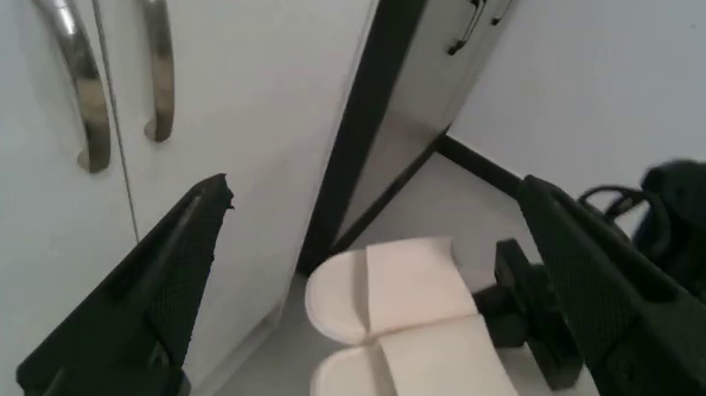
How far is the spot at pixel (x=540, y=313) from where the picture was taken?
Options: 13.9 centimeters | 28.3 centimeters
28.3 centimeters

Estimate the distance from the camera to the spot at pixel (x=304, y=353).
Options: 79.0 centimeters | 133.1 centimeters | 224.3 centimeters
79.0 centimeters

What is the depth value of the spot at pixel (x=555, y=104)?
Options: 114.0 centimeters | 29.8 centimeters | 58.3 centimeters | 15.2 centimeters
114.0 centimeters

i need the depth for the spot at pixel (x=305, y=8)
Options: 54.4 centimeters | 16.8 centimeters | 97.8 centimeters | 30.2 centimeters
30.2 centimeters

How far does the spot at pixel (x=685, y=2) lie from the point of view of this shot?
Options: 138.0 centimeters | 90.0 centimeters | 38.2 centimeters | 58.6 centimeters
90.0 centimeters

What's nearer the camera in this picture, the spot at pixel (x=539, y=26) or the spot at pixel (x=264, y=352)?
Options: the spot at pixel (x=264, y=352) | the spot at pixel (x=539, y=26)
the spot at pixel (x=264, y=352)

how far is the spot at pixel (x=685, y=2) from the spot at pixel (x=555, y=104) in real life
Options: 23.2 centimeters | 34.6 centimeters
34.6 centimeters

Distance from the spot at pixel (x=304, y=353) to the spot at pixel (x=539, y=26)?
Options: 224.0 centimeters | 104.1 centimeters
104.1 centimeters

